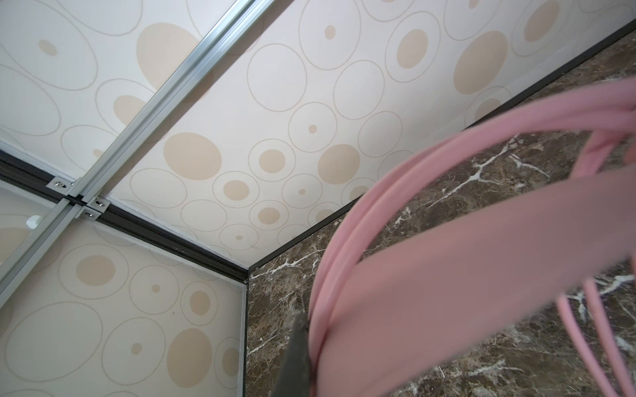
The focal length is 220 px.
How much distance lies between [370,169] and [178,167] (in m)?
0.433

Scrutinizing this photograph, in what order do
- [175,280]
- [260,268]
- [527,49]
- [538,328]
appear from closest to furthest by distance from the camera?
[538,328] < [527,49] < [175,280] < [260,268]

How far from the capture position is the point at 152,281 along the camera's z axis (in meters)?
0.499

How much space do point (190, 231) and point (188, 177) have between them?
0.166 m

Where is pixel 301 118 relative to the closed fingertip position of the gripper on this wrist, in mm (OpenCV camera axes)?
(-26, -200, 352)

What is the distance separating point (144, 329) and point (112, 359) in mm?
62

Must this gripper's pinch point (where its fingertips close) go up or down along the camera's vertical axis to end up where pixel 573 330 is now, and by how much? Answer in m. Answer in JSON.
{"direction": "down", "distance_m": 0.095}

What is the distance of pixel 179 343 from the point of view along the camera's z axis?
48.0 cm

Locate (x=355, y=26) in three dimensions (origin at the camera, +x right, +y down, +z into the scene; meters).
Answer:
(0.067, -0.263, 0.364)

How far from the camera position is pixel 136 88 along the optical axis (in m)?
0.359

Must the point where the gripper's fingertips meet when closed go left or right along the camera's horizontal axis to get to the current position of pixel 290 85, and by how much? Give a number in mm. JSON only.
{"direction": "left", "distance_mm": 44}

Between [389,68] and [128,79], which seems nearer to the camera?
[128,79]

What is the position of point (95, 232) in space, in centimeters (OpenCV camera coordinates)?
(-45.1, 6.6, 45.6)

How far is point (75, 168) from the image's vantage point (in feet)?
1.382

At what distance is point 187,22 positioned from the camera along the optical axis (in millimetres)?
320

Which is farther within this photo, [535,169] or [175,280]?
[175,280]

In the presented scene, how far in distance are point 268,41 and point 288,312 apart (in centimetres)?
50.7

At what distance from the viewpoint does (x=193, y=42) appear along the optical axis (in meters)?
0.336

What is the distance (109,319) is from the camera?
40.6 centimetres

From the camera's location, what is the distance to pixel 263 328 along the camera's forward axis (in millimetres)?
534

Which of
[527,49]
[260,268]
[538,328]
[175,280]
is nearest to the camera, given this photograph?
[538,328]

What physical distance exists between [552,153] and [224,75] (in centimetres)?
56.6

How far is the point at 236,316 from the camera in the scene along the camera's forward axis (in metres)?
0.635

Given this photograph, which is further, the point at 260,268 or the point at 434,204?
the point at 260,268

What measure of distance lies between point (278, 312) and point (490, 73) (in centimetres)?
67.2

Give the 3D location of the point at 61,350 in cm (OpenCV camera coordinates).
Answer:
(-38.9, 22.0, 34.1)

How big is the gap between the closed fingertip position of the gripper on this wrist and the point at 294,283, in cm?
48.0
